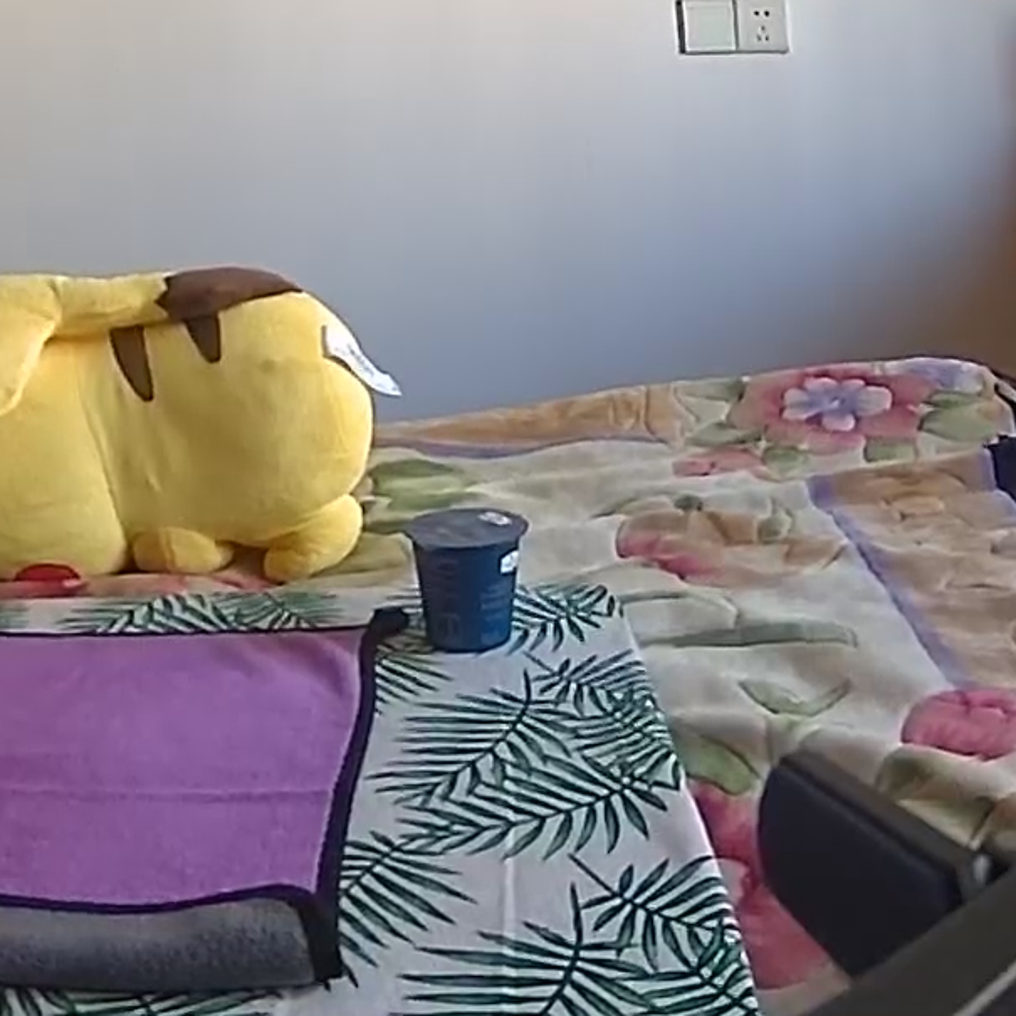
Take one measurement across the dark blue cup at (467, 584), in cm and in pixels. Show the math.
True span ≈ 8.0 cm
Opposite edges: (467, 509), (467, 652)
Span in pixels = 652 - 509 = 143 px
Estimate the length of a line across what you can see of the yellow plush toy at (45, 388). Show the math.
True span ≈ 21.9 cm
Opposite edges: (40, 276), (55, 564)
Span in pixels = sqrt((55 - 40)^2 + (564 - 276)^2) = 288 px
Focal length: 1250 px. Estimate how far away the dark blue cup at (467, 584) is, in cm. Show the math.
Distance from the camera = focal length * true span / span in pixels = 1250 * 8.0 / 143 = 69.9 cm
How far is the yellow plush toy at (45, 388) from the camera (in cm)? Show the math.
Distance from the camera = focal length * true span / span in pixels = 1250 * 21.9 / 288 = 95.1 cm
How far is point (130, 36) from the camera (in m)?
1.83
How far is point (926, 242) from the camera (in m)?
1.79
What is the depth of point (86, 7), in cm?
182.0
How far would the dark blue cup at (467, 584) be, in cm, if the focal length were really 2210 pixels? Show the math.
Distance from the camera = focal length * true span / span in pixels = 2210 * 8.0 / 143 = 123.6 cm
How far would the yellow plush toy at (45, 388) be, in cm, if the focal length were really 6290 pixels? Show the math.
Distance from the camera = focal length * true span / span in pixels = 6290 * 21.9 / 288 = 478.3 cm
